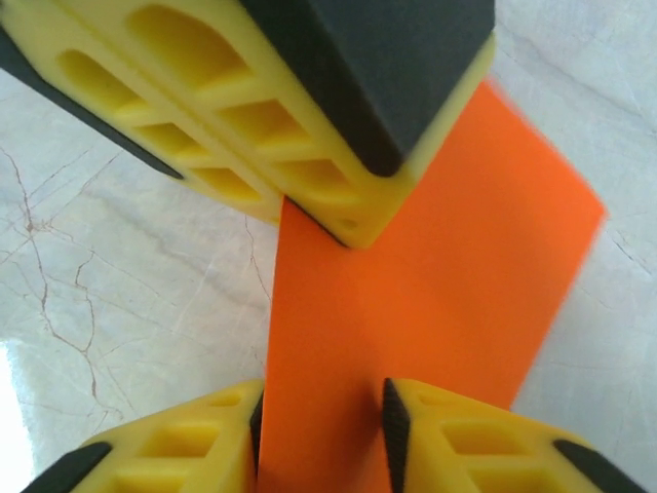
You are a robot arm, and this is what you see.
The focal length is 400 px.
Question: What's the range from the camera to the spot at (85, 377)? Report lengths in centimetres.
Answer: 10 cm, roughly.

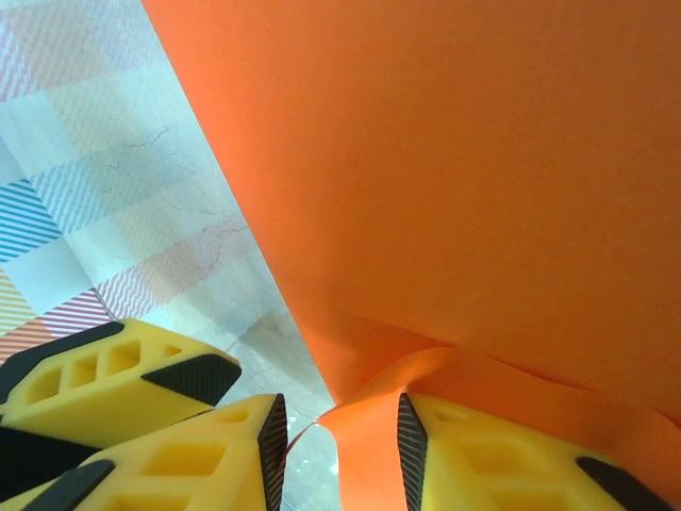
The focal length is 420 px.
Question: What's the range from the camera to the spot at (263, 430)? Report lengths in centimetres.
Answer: 7 cm, roughly.

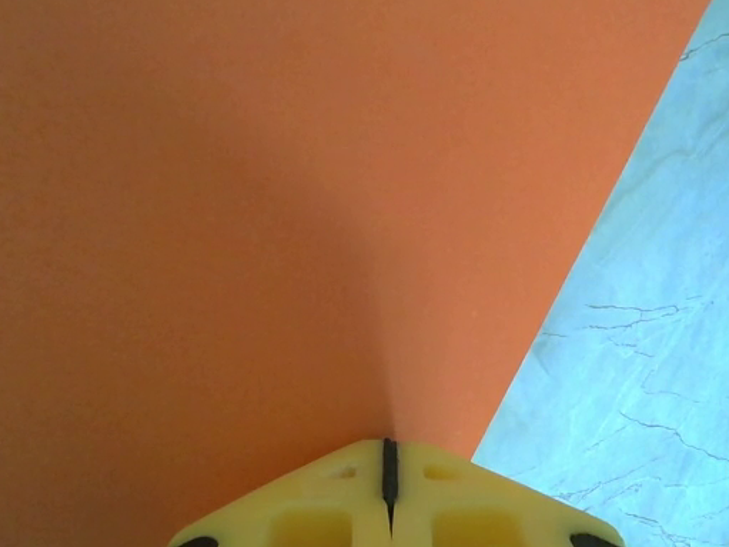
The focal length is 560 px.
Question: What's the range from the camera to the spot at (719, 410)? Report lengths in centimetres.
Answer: 15 cm, roughly.

